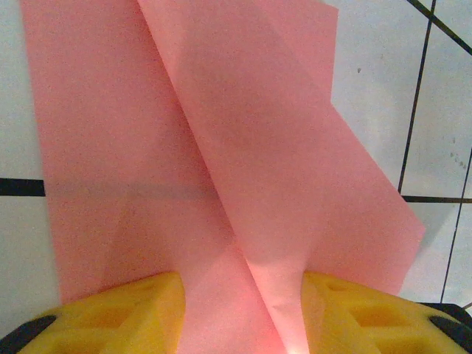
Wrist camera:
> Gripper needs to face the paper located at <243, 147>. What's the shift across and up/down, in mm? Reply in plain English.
1 mm to the right and 39 mm up.
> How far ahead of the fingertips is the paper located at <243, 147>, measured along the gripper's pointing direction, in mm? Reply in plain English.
About 21 mm, forward only.
